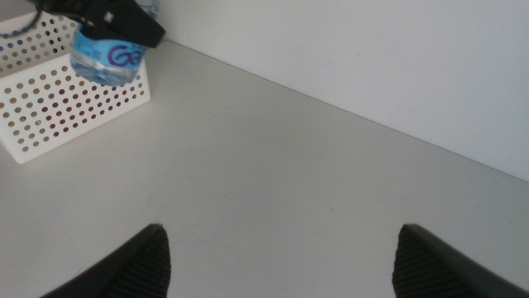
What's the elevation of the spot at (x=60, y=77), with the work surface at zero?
~4.7 inches
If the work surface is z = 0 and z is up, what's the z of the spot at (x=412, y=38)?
~6.4 inches
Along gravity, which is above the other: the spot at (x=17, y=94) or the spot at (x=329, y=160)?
the spot at (x=17, y=94)
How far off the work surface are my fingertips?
~11.6 inches
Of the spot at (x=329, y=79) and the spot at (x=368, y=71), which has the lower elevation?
the spot at (x=329, y=79)
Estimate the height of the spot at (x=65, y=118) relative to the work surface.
~2.2 inches
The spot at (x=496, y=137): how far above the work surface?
~2.1 inches
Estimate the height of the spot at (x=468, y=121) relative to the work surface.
~2.5 inches
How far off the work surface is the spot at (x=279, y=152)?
~0.0 inches
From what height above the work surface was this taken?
~15.7 inches
